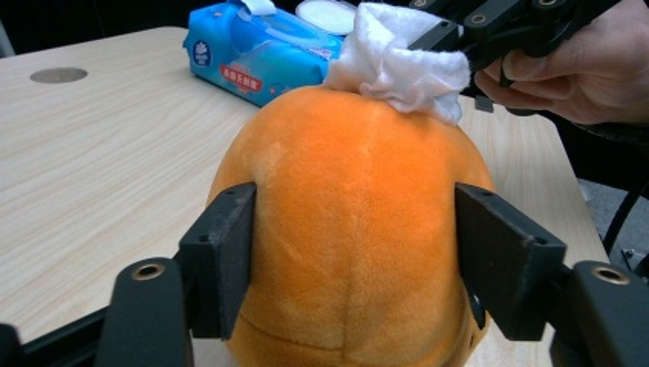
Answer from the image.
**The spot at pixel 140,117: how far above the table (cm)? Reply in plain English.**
Relative to the table, the height of the spot at pixel 140,117 is 0.0 cm.

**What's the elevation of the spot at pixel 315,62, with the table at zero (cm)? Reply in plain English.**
The spot at pixel 315,62 is 6.2 cm above the table.

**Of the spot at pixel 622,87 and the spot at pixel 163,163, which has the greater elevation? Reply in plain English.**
Of the spot at pixel 622,87 and the spot at pixel 163,163, the spot at pixel 622,87 is higher.

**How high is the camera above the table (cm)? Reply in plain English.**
The lens's height over the table is 14.9 cm.

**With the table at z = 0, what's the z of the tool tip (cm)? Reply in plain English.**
The fingertips are 7.6 cm off the table.

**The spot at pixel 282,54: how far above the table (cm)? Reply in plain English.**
Relative to the table, the height of the spot at pixel 282,54 is 6.0 cm.

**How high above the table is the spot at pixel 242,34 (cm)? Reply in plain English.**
Measured up from the table, the spot at pixel 242,34 is at 6.4 cm.

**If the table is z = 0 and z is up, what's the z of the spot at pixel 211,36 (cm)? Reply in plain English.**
Relative to the table, the height of the spot at pixel 211,36 is 5.3 cm.

